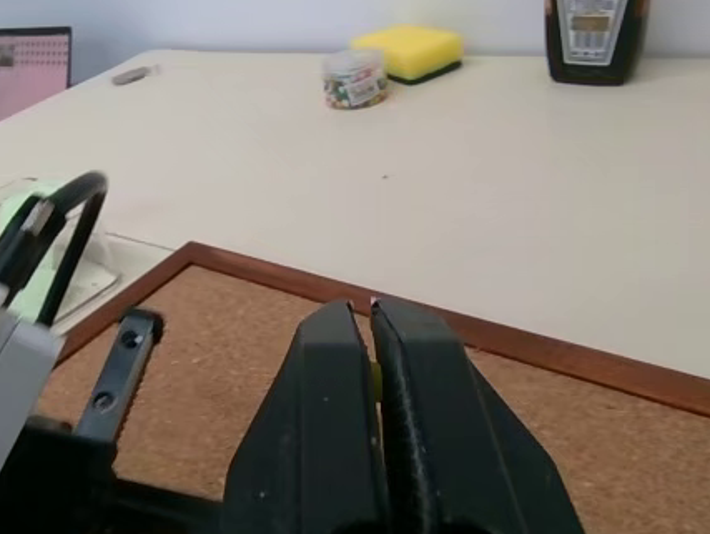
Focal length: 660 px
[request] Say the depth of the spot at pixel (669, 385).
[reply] 26.3 centimeters
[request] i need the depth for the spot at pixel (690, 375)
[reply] 26.6 centimeters
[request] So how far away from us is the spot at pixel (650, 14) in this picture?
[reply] 60.3 centimeters
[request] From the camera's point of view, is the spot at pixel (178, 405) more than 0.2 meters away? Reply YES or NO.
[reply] YES
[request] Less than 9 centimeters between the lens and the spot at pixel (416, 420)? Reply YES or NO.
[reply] YES
